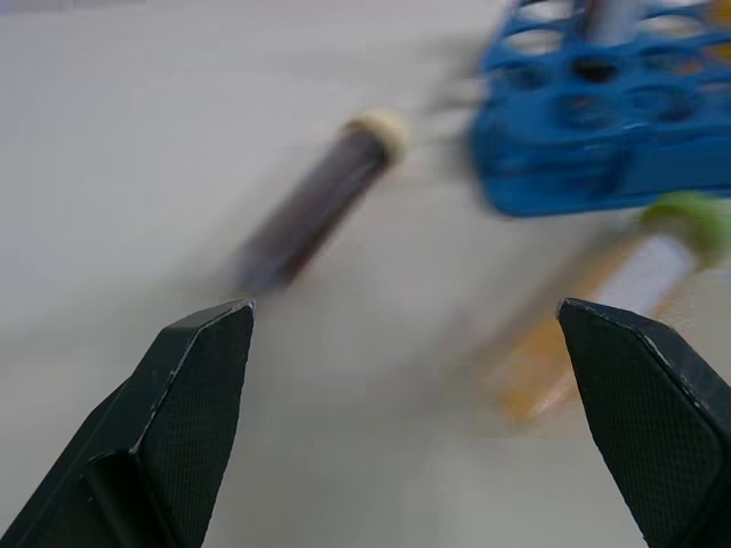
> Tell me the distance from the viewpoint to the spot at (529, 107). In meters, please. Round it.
0.20 m
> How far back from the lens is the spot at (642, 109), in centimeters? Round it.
19 cm
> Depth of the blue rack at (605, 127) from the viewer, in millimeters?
189 mm
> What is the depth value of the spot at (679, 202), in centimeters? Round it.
18 cm
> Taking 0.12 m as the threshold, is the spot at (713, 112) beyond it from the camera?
Yes
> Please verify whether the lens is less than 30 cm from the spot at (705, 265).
Yes
